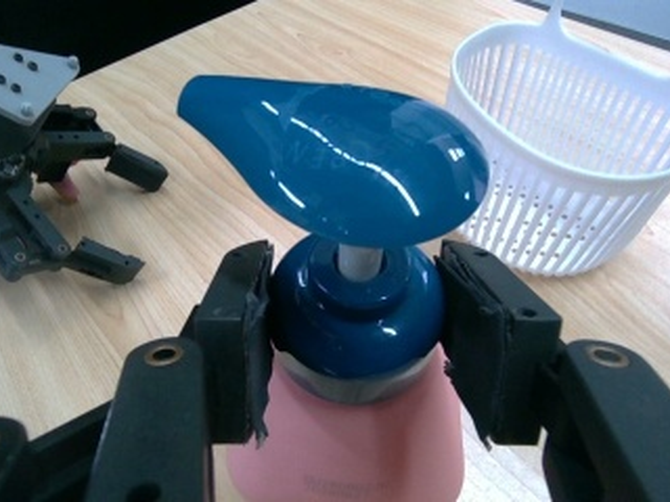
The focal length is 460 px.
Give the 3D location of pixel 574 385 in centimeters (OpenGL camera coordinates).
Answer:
(3.3, -1.9, -6.5)

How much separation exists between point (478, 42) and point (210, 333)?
27.2cm

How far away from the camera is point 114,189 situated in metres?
0.346

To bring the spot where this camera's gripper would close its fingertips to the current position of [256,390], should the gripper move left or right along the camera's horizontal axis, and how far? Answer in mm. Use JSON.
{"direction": "left", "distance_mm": 17}

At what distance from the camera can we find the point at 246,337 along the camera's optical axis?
0.229 ft

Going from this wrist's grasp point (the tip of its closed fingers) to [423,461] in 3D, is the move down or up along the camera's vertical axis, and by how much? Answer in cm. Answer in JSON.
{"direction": "down", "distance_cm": 3.7}

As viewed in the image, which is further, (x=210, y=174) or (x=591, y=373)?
(x=210, y=174)

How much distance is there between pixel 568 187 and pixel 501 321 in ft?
0.521

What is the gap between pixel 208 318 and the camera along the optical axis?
0.225 ft

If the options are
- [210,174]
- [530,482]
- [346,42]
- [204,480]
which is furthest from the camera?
[346,42]

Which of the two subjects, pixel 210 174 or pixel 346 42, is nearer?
pixel 210 174

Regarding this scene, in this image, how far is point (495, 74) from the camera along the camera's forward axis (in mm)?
293

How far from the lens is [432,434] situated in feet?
0.306

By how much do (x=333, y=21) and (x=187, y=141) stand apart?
0.757 feet

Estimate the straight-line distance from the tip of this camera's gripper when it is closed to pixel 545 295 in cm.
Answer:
19.7

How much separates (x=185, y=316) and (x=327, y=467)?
20.3cm

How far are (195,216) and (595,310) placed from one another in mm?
261

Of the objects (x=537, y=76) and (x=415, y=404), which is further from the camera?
(x=537, y=76)

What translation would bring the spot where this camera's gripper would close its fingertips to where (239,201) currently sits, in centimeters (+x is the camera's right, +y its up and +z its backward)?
(-7.4, 4.2, -21.7)

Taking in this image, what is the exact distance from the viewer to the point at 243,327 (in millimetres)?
69

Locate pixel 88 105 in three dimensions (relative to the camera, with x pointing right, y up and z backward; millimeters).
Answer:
(-234, 139, -421)

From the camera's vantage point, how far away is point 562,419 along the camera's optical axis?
0.226 feet

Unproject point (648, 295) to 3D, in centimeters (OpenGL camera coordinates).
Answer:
(17.8, -2.6, -26.6)

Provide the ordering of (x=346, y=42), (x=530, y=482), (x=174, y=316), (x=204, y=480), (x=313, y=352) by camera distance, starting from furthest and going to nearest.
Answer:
1. (x=346, y=42)
2. (x=174, y=316)
3. (x=530, y=482)
4. (x=313, y=352)
5. (x=204, y=480)

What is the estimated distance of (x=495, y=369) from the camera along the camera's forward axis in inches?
2.95

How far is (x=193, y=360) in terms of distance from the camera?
0.213 ft
